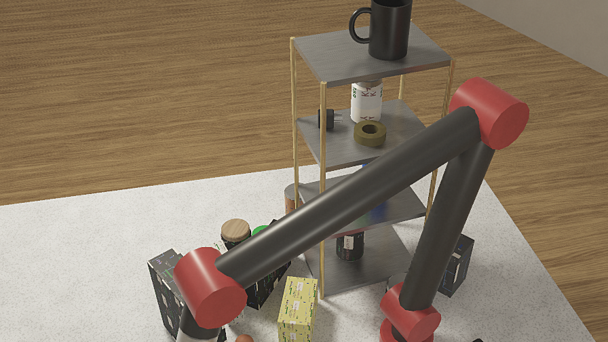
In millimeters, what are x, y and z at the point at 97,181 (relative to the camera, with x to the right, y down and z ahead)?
(-965, 49, 2728)

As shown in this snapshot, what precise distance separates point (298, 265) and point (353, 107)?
427 mm

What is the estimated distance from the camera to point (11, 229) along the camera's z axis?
148.4 centimetres

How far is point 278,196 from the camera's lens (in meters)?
1.570

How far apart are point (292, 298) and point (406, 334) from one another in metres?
0.245

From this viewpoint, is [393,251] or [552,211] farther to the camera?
[552,211]

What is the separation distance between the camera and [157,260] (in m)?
1.124

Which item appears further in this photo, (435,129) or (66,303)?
(66,303)

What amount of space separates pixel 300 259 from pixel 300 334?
0.810 feet

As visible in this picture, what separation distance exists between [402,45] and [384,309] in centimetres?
51.0

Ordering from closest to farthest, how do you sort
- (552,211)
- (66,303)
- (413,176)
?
1. (413,176)
2. (66,303)
3. (552,211)

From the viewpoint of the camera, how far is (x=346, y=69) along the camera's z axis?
3.246 ft

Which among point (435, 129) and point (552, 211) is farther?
point (552, 211)

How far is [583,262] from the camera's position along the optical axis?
229.7cm

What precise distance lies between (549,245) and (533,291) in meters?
1.170

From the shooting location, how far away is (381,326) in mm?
1203

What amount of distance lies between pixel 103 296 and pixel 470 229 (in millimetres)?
891

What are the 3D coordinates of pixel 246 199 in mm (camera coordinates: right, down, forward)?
(-153, 75, 1563)

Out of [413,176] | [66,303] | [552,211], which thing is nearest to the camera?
[413,176]

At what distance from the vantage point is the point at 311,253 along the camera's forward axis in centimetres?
139.1

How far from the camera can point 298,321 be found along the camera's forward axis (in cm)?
116.1

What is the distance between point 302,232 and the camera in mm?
856

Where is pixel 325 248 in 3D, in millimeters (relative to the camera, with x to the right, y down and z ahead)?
(51, 186, 1402)
